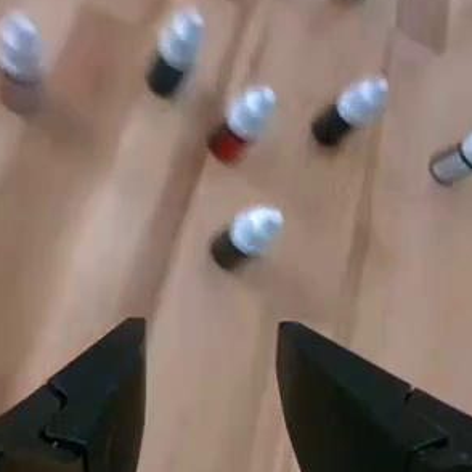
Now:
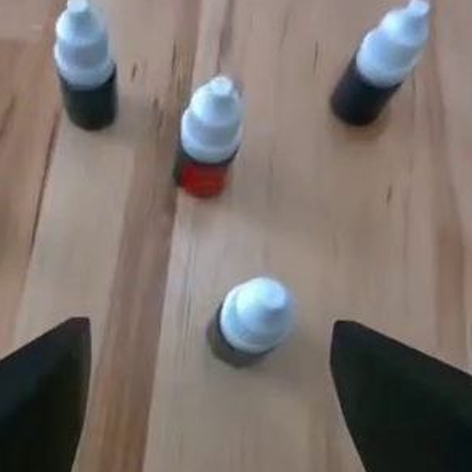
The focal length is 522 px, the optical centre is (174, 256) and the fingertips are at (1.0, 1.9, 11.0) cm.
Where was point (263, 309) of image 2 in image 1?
[267, 224]
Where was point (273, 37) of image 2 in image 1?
[285, 72]
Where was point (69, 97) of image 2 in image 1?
[159, 71]
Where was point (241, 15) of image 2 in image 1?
[268, 50]
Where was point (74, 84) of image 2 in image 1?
[169, 65]
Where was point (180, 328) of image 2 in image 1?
[192, 241]
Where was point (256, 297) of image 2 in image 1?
[265, 215]
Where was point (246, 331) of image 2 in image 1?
[252, 236]
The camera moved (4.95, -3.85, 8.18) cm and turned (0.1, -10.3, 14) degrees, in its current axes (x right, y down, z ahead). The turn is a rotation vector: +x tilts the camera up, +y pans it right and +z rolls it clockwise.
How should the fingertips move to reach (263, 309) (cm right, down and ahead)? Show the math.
In image 1: (267, 224)
Lens distortion: small
With the camera's turn undone = (267, 224) rotated by (-0.1, 10.3, -14) degrees = (356, 189)
Disparity in y = 189 - 309 = -120 px
Pixels from centre = 189 - 256 = -67 px
Depth = (focal length × move down - pixels from centre × move ahead) / disparity = (522 × (-3.85) - (-67) × 8.18) / (-120) = (-2009.7 - (-548.06)) / (-120) = -1461.64 / (-120) = 12.2 cm
Right of the camera = (x - centre x) × depth / focal length = (263 - 174) × 12.2 / 522 = 2.1 cm
Down from the camera = (y - centre y) × depth / focal length = (309 - 256) × 12.2 / 522 = 1.2 cm
Offset = (right, down, depth) - fingertips = (2.1, 1.2, 12.2) - (1.0, 1.9, 11.0) = (1.1, -0.7, 1.2) cm
Between the fingers? maybe
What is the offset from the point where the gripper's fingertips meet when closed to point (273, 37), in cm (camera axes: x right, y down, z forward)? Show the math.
In image 1: (285, 72)
Lens distortion: small
With the camera's turn undone = (285, 72) rotated by (-0.1, 10.3, -14) degrees = (336, 30)
Disparity in x = 336 - 273 = 63 px
Pixels from centre = 336 - 174 = 162 px
Depth = (focal length × move right - pixels from centre × move ahead) / disparity = (522 × 4.95 - 162 × 8.18) / 63 = (2583.9 - 1325.16) / 63 = 1258.74 / 63 = 20.0 cm
Right of the camera = (x - centre x) × depth / focal length = (273 - 174) × 20.0 / 522 = 3.8 cm
Down from the camera = (y - centre y) × depth / focal length = (37 - 256) × 20.0 / 522 = -8.4 cm
Offset = (right, down, depth) - fingertips = (3.8, -8.4, 20.0) - (1.0, 1.9, 11.0) = (2.8, -10.3, 9.0) cm
Between the fingers? no
